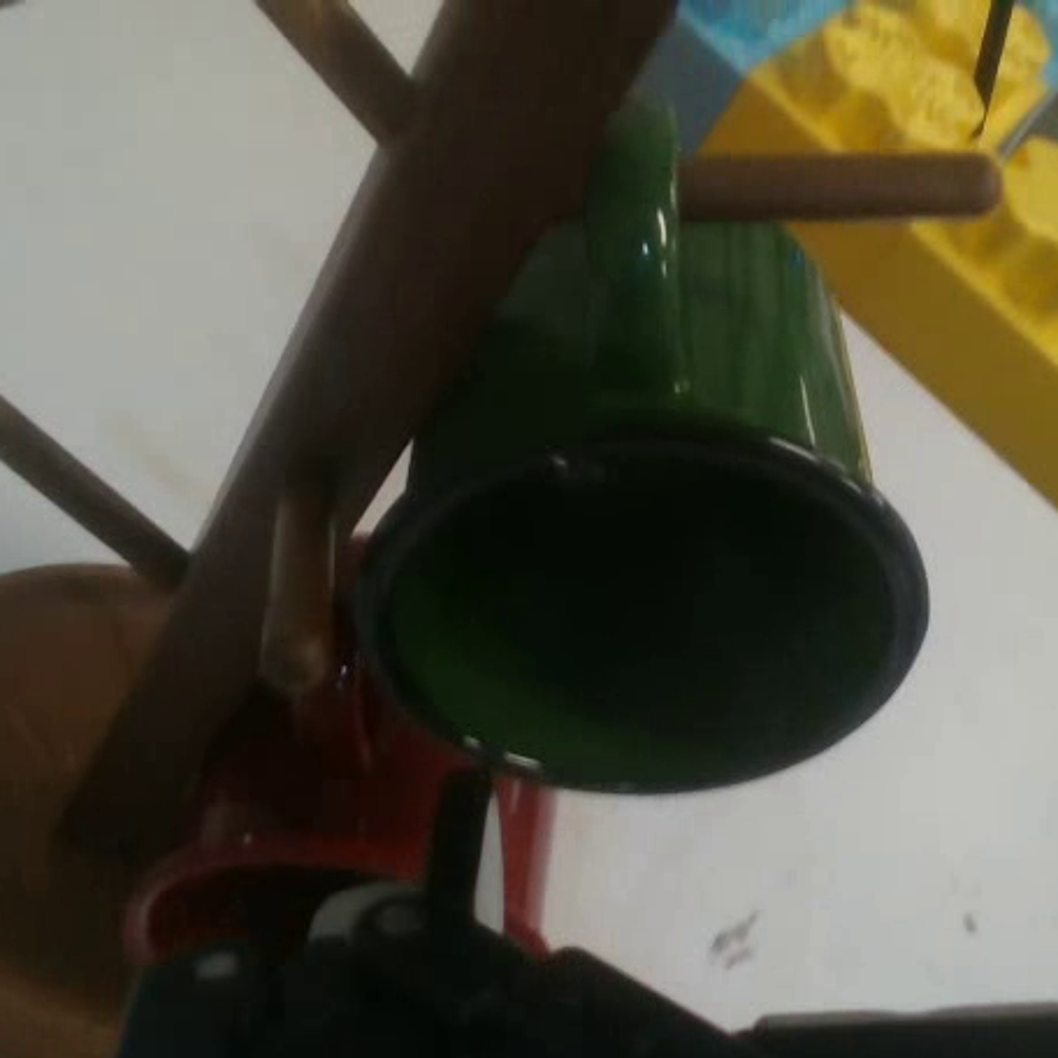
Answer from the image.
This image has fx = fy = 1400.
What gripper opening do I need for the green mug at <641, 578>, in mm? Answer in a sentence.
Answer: The breadth of the green mug at <641, 578> is about 83 millimeters.
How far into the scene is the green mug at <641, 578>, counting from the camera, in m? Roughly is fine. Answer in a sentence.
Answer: The distance from the camera to the green mug at <641, 578> is 0.28 meters.
